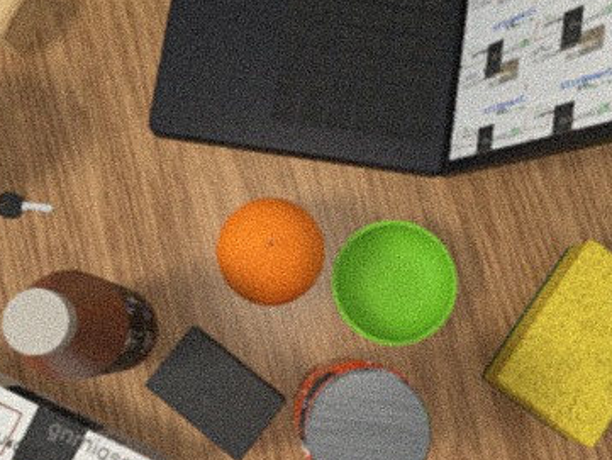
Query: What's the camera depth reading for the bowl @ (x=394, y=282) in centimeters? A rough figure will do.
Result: The camera is 44 cm from the bowl @ (x=394, y=282).
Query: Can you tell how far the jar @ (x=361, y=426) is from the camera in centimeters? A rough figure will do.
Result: Maybe 31 cm.
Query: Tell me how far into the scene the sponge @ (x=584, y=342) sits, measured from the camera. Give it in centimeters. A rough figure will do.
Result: Around 41 cm.
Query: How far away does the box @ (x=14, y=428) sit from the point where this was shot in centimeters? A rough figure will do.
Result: About 38 cm.
